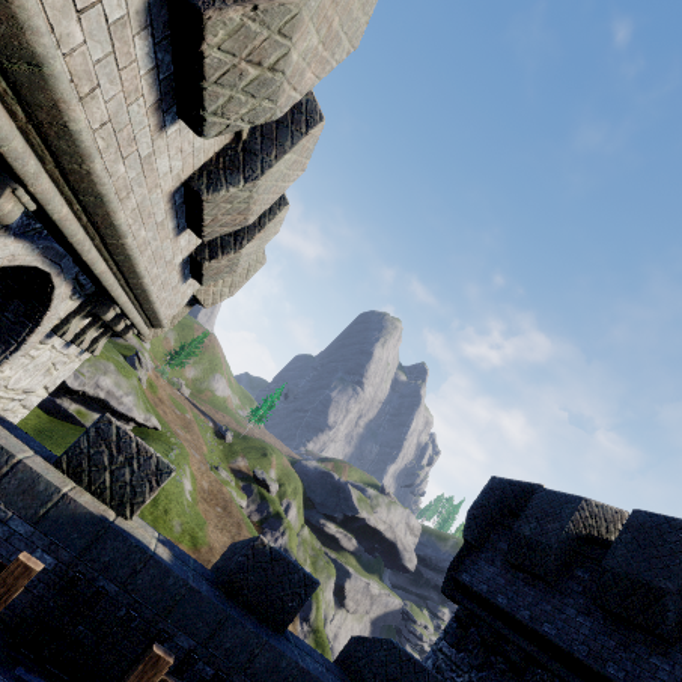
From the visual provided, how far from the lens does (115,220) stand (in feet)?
15.3

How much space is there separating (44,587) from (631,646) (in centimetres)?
843

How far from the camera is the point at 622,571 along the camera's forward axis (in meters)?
7.27

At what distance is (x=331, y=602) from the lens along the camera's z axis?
65.4 m

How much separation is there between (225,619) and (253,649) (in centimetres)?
63

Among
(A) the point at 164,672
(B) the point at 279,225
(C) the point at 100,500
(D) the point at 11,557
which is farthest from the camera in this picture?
(B) the point at 279,225

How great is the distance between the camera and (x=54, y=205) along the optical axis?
3.93 metres

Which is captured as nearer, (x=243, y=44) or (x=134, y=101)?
(x=243, y=44)

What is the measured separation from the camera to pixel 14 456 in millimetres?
6442

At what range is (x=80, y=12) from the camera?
8.76 feet

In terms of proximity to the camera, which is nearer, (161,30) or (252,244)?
(161,30)

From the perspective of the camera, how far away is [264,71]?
3.73 metres

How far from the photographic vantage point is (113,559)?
6.54 metres

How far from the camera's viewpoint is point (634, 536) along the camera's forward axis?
7559 millimetres

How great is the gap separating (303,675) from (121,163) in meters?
7.10

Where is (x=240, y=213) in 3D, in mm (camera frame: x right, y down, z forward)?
(-1228, -1573, 6305)

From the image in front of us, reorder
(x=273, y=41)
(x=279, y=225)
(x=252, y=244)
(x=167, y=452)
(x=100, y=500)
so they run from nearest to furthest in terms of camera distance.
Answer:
(x=273, y=41) < (x=100, y=500) < (x=252, y=244) < (x=279, y=225) < (x=167, y=452)

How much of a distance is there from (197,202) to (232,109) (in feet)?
5.71

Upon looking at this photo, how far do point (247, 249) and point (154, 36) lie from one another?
4.97 m

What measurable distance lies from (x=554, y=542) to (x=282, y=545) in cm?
5227

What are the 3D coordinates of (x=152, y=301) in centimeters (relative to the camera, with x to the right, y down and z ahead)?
(-295, -58, 800)

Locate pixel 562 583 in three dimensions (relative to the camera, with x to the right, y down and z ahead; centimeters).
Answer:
(428, 469, 865)

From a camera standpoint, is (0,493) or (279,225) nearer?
(0,493)
